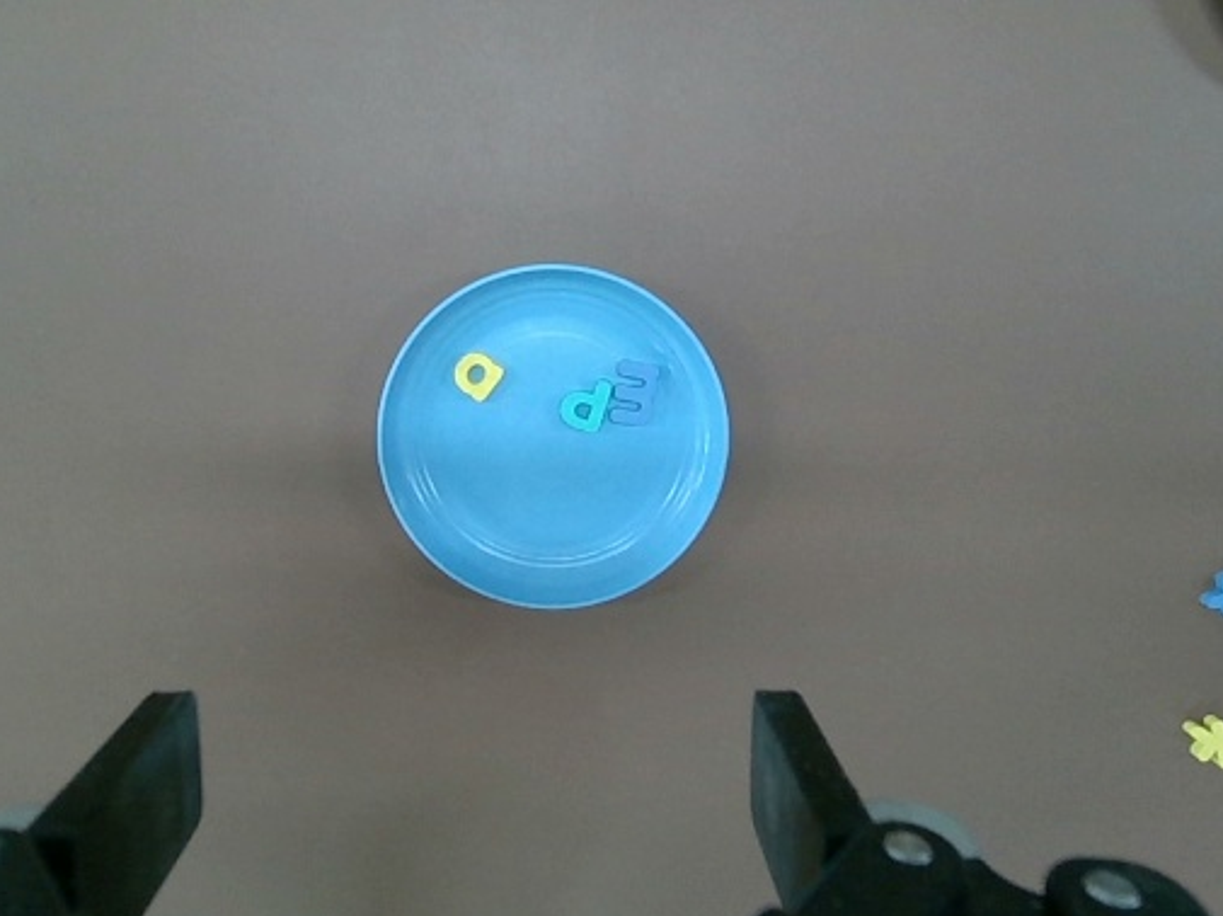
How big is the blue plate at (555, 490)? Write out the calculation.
True size ≈ 19.7 cm
Opposite edges: (379, 436), (727, 436)
Size in pixels = 727 - 379 = 348 px
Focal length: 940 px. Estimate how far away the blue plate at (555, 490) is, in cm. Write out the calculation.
Depth = focal length × true size / size in pixels = 940 × 19.7 / 348 = 53.2 cm
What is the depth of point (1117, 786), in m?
0.582
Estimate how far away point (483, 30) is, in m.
0.529
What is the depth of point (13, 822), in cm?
58.1
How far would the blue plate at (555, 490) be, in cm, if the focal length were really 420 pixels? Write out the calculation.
Depth = focal length × true size / size in pixels = 420 × 19.7 / 348 = 23.8 cm
